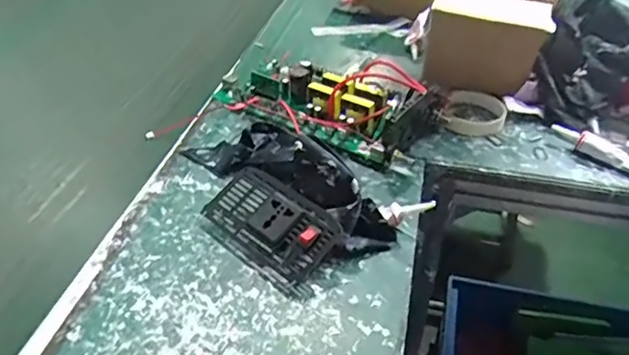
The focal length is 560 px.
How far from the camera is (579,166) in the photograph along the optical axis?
644mm

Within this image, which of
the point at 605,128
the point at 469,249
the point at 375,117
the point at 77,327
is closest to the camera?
the point at 77,327

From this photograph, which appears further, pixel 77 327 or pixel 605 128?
pixel 605 128

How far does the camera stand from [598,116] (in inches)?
28.49

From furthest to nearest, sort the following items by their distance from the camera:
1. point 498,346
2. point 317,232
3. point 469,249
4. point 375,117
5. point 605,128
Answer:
point 469,249 > point 498,346 > point 605,128 > point 375,117 > point 317,232

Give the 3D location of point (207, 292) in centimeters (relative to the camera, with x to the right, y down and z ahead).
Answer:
(-9.2, 9.9, 48.4)

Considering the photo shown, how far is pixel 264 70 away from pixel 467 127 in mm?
285

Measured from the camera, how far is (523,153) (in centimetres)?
66.5

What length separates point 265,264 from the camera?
508mm

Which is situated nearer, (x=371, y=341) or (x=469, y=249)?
(x=371, y=341)

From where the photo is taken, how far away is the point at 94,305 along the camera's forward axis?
0.469m

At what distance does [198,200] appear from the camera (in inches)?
22.64

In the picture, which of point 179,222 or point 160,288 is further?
point 179,222

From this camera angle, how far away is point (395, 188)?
1.988 ft

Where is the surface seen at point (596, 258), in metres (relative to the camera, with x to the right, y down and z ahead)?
(0.780, 0.223, 1.552)

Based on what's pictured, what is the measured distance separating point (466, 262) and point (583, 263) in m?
0.368

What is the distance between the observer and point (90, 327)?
17.73 inches

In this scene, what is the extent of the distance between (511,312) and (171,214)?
78.7 centimetres

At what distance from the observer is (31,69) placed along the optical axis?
2.507 metres

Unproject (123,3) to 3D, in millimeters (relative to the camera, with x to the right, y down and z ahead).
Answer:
(-807, -735, 2366)

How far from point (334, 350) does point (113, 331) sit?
17.7 cm

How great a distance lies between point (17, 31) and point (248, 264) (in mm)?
2333

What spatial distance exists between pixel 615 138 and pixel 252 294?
1.629 feet
